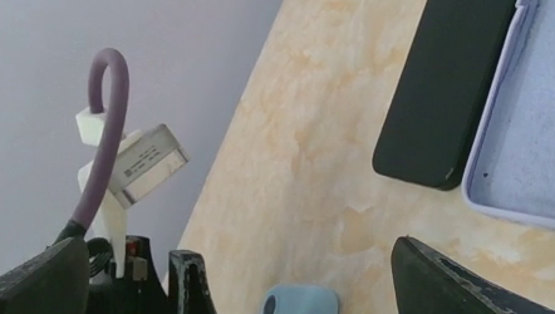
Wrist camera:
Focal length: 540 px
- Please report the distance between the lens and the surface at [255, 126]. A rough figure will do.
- About 53 centimeters
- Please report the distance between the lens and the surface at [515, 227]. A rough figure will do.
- About 21 centimeters
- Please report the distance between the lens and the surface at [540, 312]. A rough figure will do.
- About 10 centimeters
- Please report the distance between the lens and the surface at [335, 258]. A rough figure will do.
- About 31 centimeters
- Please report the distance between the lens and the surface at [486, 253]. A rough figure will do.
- About 22 centimeters
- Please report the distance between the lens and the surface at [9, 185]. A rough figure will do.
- About 61 centimeters
